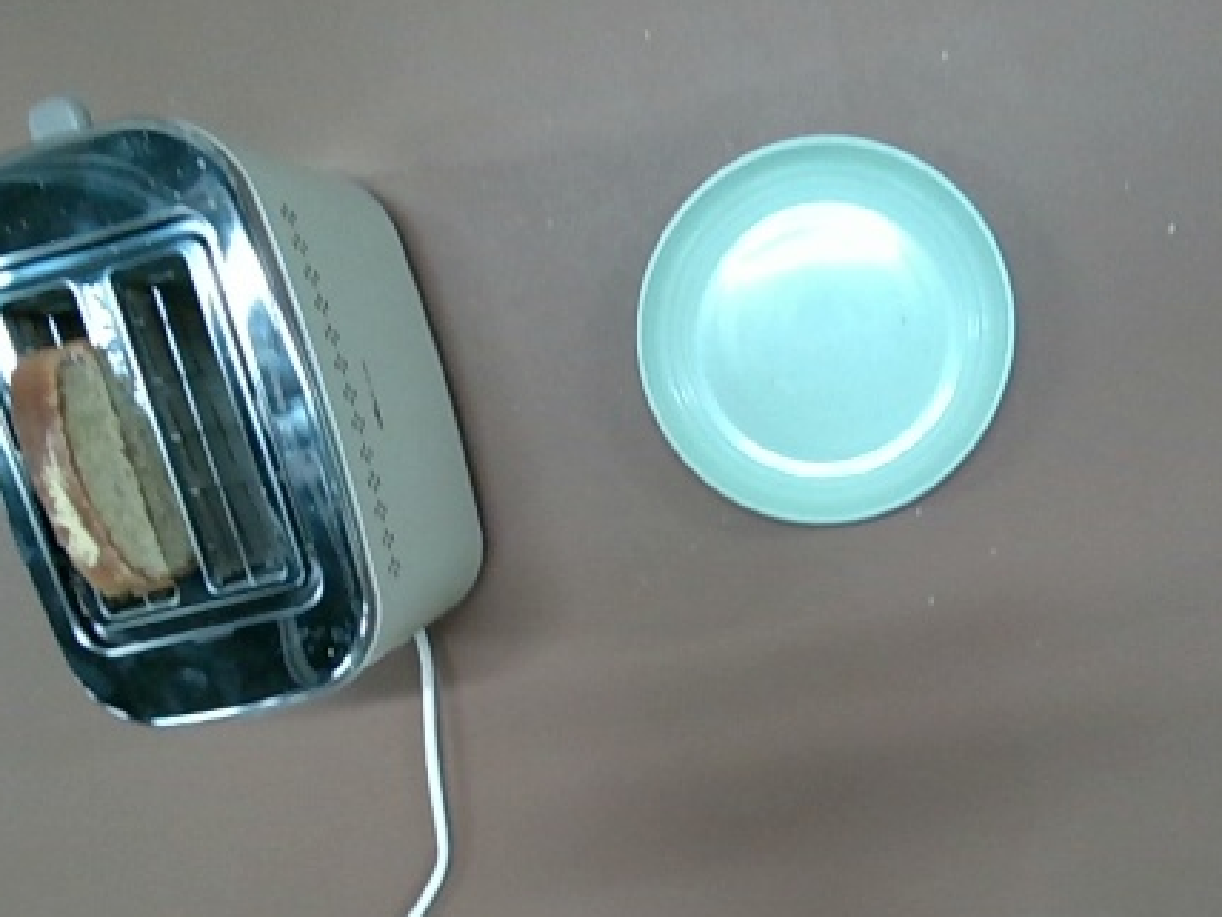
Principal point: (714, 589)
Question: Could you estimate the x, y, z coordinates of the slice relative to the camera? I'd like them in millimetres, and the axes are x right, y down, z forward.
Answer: (-243, -39, 439)

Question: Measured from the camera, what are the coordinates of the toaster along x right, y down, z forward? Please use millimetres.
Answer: (-193, -121, 446)

